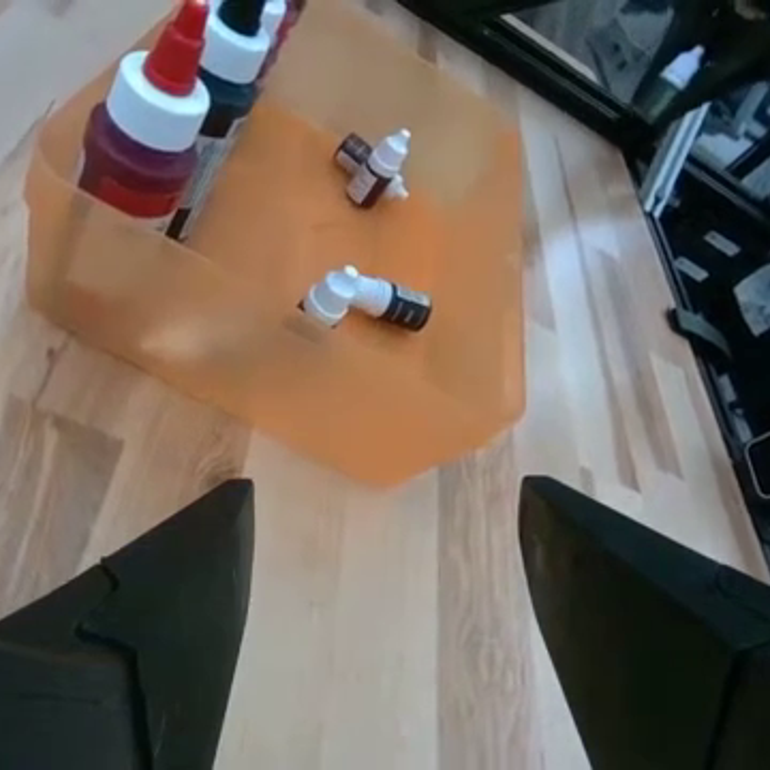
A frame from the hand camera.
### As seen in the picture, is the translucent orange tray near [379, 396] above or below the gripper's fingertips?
Above

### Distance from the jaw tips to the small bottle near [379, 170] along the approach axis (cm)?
30.5 centimeters

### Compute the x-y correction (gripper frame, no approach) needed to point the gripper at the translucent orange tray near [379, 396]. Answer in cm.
0.6 centimeters right and 2.8 centimeters down

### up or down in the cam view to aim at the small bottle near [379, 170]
Up

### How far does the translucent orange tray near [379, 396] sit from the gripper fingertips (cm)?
13.2 centimeters

